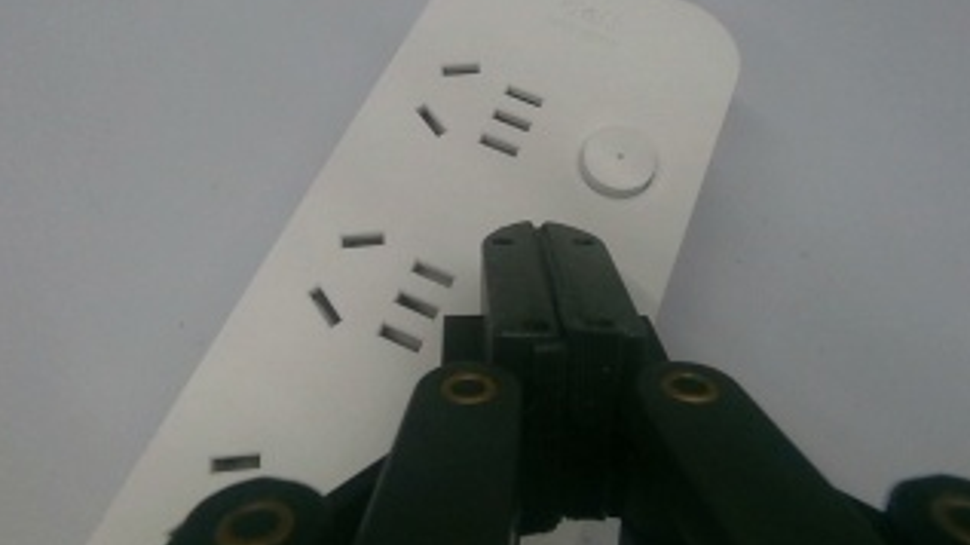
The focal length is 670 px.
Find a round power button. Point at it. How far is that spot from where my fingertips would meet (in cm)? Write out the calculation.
Where the fingertips would meet: pixel (516, 277), depth ≈ 11.2 cm
Round power button: pixel (619, 157), depth ≈ 12.6 cm
Forward = object depth - fingertip depth = 12.6 - 11.2 = 1.4 cm
Right of the fingertips ≈ 2.1 cm
Down from the fingertips ≈ -2.2 cm
Straight-line distance = √(forward² + right² + down²) = √(1.4² + 2.1² + (-2.2)²) = 3.3 cm
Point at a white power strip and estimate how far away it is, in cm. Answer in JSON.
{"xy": [543, 111], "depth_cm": 13.1}
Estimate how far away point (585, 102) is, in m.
0.132
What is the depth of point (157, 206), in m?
0.154
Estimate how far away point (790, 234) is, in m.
0.157
